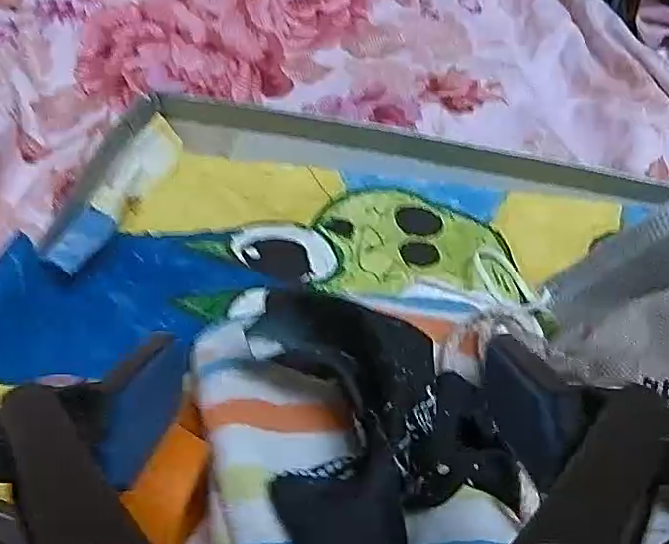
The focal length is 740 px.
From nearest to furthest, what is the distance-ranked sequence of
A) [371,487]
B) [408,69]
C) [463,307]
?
[371,487] → [463,307] → [408,69]

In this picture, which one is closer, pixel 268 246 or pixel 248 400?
pixel 248 400

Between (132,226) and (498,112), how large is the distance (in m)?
0.25

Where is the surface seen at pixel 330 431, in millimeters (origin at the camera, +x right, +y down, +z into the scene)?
(-1, 45, 207)

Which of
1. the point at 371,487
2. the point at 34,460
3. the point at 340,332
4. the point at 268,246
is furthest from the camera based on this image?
the point at 268,246

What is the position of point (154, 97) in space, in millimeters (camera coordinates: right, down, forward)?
(-95, -90, 377)

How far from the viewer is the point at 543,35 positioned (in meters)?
0.53

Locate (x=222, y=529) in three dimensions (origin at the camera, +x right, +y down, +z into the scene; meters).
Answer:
(-0.029, 0.068, 0.186)

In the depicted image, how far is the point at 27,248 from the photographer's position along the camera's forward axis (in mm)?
274

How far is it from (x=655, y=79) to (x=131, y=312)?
39.1 centimetres

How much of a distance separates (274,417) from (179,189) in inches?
7.75

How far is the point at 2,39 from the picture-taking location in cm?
41.6

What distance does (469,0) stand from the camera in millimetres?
540

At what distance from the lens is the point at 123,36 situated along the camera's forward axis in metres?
0.46

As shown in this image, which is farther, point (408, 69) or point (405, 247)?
point (408, 69)

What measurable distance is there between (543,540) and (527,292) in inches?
11.60

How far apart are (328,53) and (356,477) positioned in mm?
379

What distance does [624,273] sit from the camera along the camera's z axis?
0.927ft

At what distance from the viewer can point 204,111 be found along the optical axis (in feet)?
1.27

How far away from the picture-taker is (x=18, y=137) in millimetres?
368

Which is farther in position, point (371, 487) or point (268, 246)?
point (268, 246)

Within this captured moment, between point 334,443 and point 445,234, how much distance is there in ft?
0.64

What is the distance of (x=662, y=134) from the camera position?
449 millimetres
